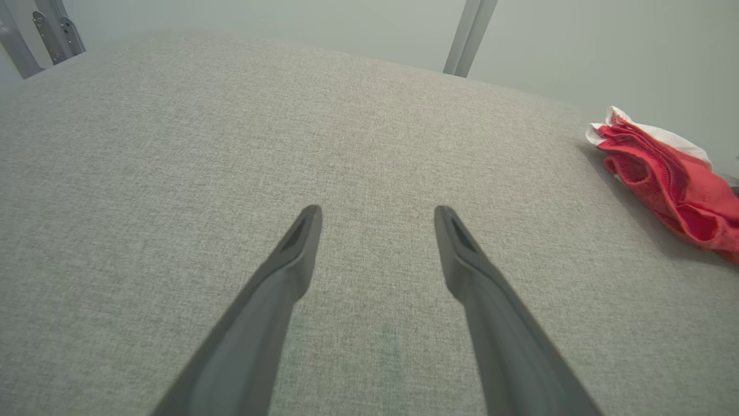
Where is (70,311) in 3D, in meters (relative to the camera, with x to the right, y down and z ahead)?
(-0.145, 0.055, 0.127)

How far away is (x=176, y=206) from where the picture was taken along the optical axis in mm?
171

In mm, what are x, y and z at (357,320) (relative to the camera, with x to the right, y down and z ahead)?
(-6, 65, 149)

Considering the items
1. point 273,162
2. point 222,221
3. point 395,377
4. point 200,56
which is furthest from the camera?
point 200,56

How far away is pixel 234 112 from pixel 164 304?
0.547 feet

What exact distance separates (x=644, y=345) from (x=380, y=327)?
0.550 feet

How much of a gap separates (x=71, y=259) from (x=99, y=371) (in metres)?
0.063

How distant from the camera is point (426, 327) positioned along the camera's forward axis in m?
0.152

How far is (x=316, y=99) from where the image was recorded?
0.917 ft

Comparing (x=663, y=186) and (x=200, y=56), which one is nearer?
(x=663, y=186)

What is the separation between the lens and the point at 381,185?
21.0cm

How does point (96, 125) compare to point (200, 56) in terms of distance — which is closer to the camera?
point (96, 125)

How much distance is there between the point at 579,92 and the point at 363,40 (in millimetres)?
598

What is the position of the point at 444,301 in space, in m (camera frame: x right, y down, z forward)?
(0.044, 0.060, 0.162)

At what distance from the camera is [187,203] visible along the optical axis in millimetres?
174

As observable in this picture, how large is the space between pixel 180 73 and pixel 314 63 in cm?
14.7

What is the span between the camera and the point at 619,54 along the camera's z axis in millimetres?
667

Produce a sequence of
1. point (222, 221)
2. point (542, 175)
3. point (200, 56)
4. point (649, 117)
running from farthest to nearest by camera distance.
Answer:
point (649, 117) → point (200, 56) → point (542, 175) → point (222, 221)

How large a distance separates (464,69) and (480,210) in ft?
2.118

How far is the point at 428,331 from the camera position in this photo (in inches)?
5.94

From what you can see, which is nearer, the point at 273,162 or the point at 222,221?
the point at 222,221

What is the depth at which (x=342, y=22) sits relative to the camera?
0.663 meters

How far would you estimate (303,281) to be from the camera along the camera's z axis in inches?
3.27
